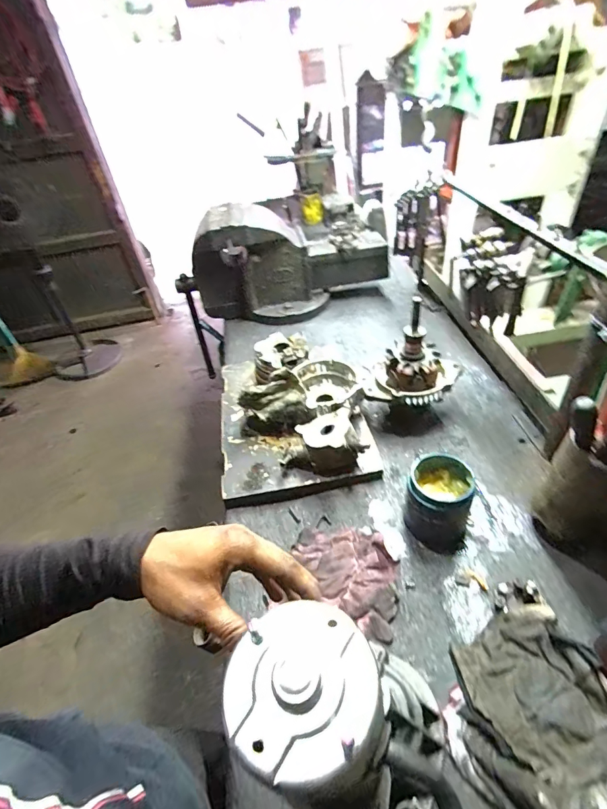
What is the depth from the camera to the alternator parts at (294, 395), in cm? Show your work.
Opposite edges: (302, 335), (302, 469)
Actual span across the line of sight ≈ 25.4 cm
Span in pixels = 469 - 335 = 134 px
Focal length ≈ 410 px
Distance from the camera = focal length · actual span / span in pixels = 410 · 25.4 / 134 = 77.7 cm
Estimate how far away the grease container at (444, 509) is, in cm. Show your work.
Opposite edges: (440, 454), (440, 552)
Actual span across the line of sight ≈ 14.5 cm
Span in pixels = 552 - 454 = 98 px
Distance from the camera = focal length · actual span / span in pixels = 410 · 14.5 / 98 = 60.7 cm
